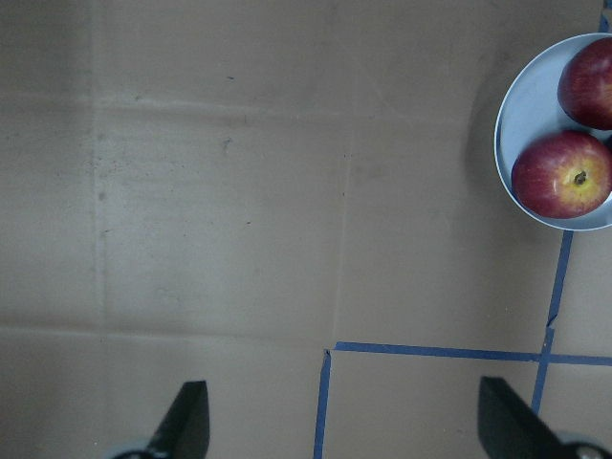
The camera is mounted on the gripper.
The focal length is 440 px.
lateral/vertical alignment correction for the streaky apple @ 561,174 Right 0.201 m / up 0.083 m
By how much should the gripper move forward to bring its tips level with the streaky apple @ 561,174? 0.227 m
